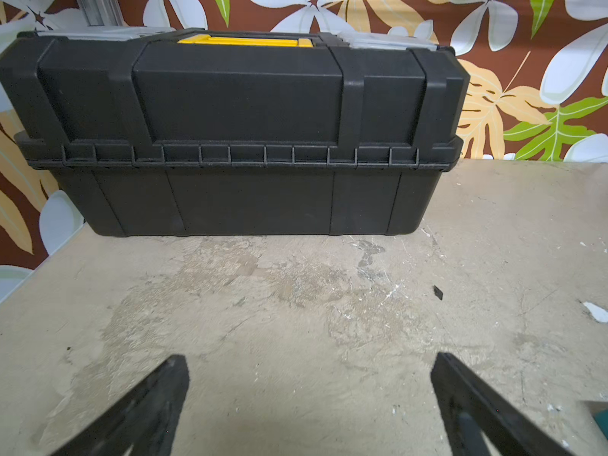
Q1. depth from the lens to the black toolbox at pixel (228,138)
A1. 23.2cm

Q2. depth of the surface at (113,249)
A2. 29.5cm

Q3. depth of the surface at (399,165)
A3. 23.2cm

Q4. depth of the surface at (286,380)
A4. 19.3cm

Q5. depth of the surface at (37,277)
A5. 26.7cm

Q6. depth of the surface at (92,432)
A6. 6.5cm

